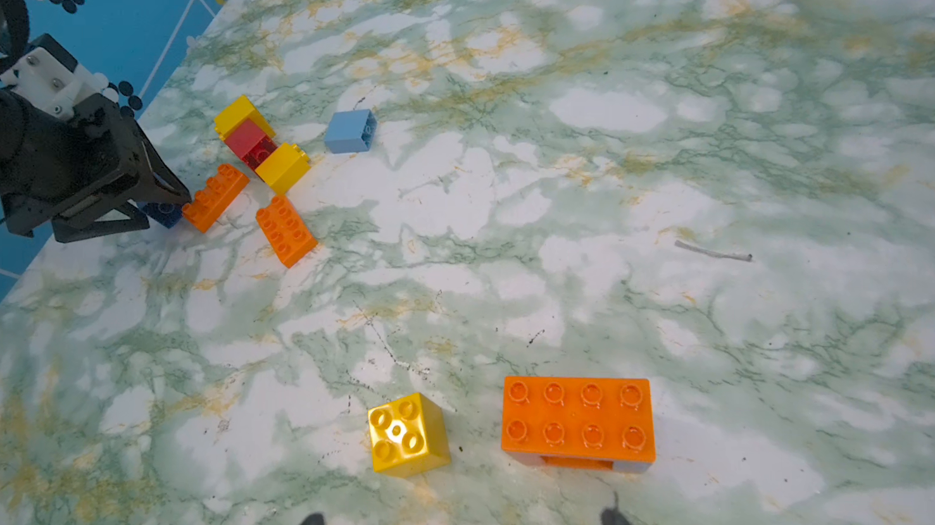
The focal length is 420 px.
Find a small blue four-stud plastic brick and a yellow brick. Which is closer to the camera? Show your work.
Small blue four-stud plastic brick: pixel (353, 125), depth ~ 37.5 cm
Yellow brick: pixel (408, 434), depth ~ 22.4 cm
Depths: 22.4 < 37.5
Closer to the camera: yellow brick
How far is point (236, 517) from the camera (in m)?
0.269
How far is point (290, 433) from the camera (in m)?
0.283
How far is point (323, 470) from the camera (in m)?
0.266
